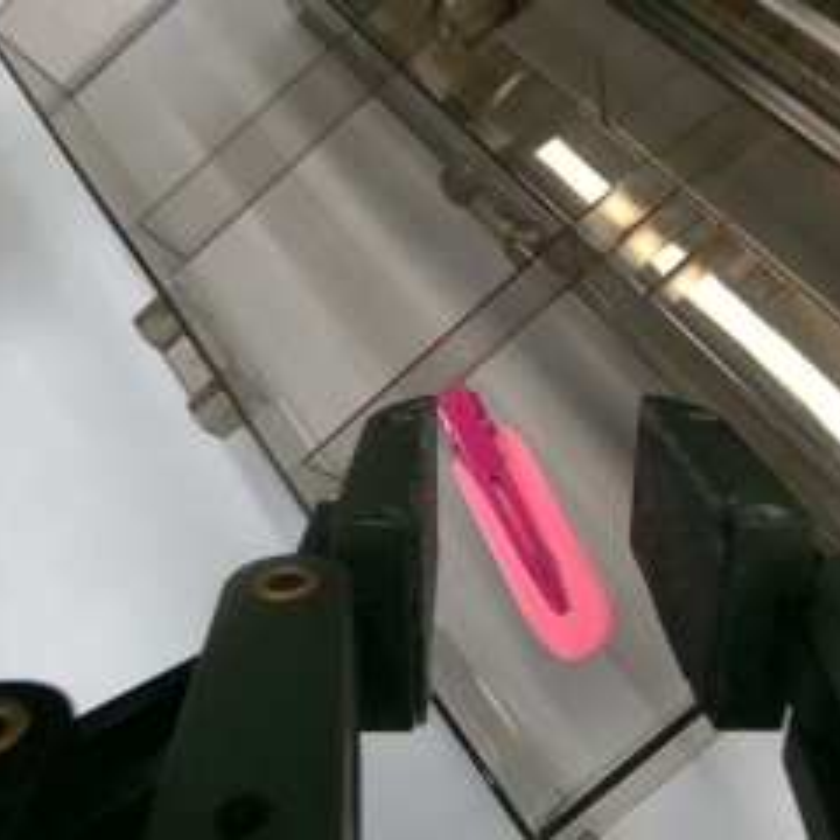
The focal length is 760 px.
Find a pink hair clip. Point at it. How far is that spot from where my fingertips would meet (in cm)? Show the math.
Where the fingertips would meet: at (538, 463), depth ≈ 11.2 cm
Pink hair clip: at (537, 551), depth ≈ 13.2 cm
Ahead = object depth - fingertip depth = 13.2 - 11.2 = 2.0 cm
Right of the fingertips ≈ 0.1 cm
Down from the fingertips ≈ 1.6 cm
Straight-line distance = sqrt(ahead^2 + right^2 + down^2) = sqrt(2.0^2 + 0.1^2 + 1.6^2) = 2.6 cm
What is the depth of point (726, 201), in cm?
18.6
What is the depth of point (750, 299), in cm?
17.7
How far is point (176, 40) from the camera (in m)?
0.250
